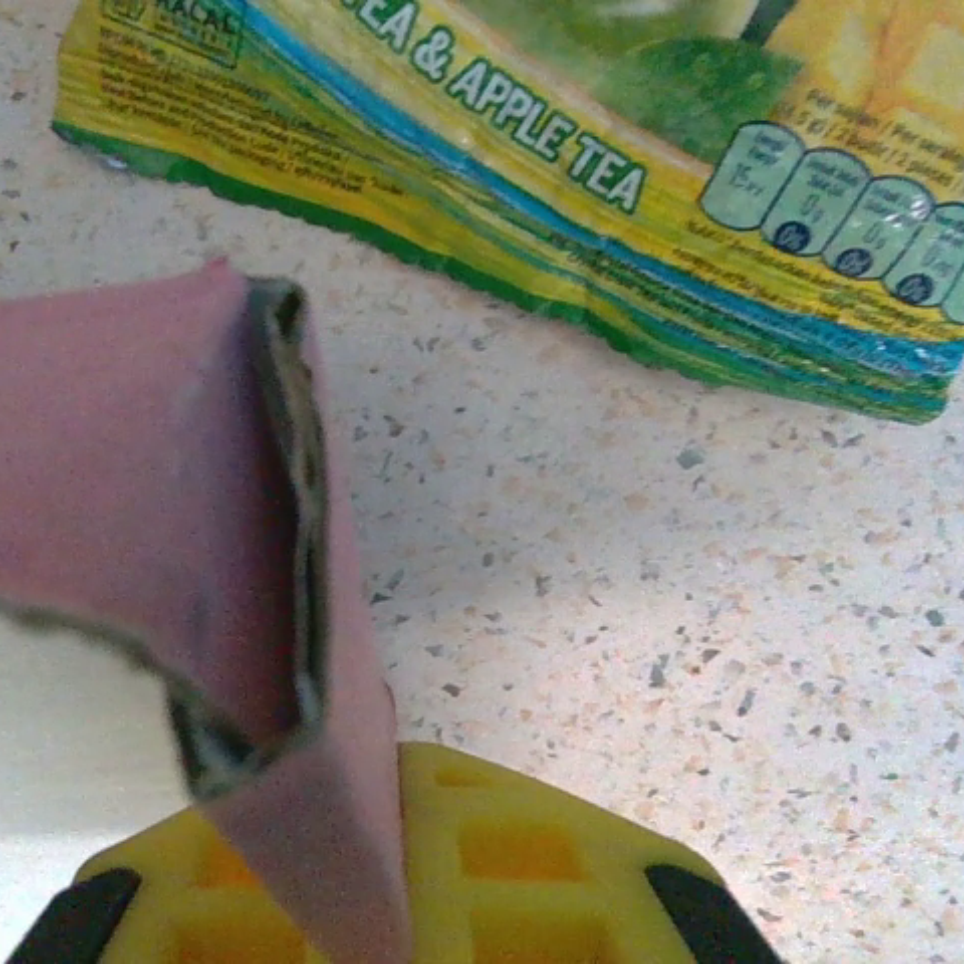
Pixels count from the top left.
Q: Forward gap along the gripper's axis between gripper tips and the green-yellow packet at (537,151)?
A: 0.045 m.
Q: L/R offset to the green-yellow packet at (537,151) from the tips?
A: 0.019 m right.
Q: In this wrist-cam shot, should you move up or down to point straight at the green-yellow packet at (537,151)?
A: Up.
